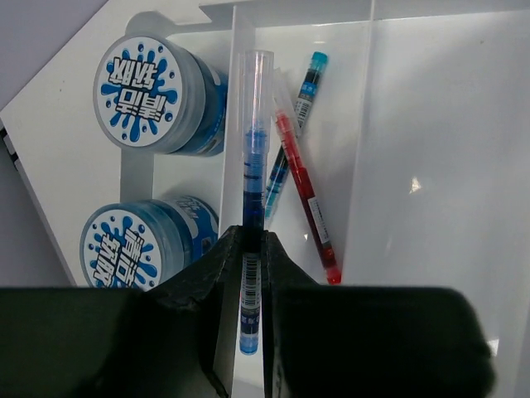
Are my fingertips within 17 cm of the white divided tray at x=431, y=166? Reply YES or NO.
YES
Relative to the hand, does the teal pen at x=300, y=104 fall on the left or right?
Pretty sure it's right.
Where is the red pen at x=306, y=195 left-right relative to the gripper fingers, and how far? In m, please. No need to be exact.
Roughly 0.03 m to the right.
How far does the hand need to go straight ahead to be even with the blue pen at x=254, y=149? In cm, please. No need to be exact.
About 2 cm, forward only.
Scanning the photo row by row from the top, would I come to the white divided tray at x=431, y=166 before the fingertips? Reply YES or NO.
YES.
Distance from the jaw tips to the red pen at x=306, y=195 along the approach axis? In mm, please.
54 mm along the approach axis.
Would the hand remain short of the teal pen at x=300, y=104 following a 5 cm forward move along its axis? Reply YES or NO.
YES
